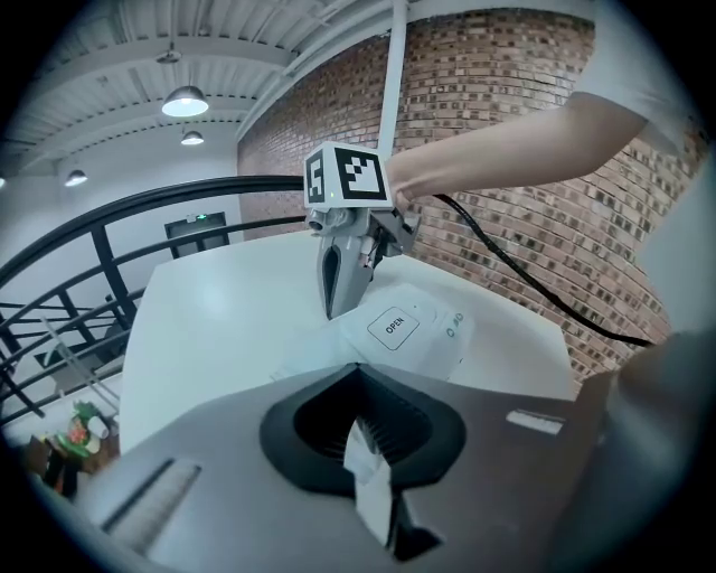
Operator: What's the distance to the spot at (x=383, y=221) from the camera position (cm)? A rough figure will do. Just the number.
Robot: 15
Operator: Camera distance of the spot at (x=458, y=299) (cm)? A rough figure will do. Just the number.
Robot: 30
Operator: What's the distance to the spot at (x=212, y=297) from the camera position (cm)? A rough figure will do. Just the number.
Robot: 24
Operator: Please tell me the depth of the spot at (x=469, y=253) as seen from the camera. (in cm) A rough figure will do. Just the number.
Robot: 89
